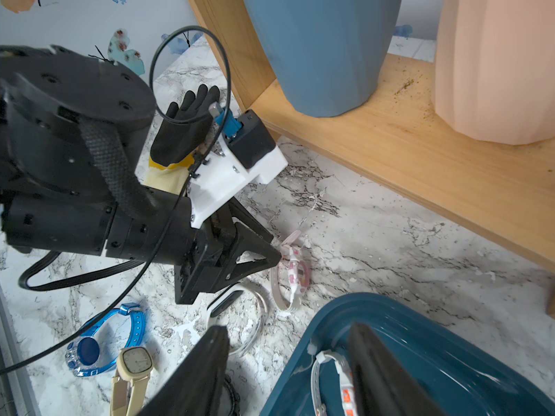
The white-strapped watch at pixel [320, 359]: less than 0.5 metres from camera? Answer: Yep
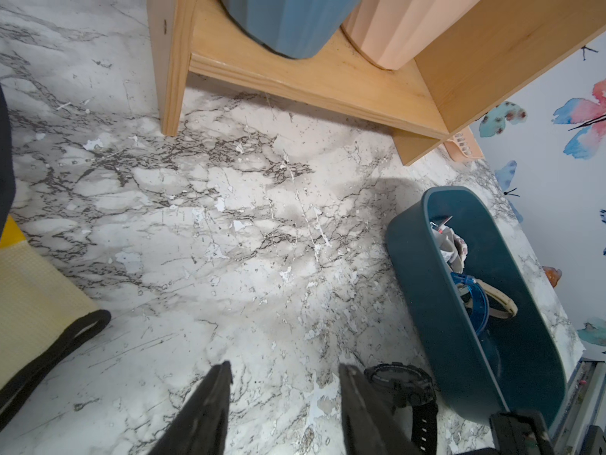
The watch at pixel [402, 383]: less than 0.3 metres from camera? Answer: Yep
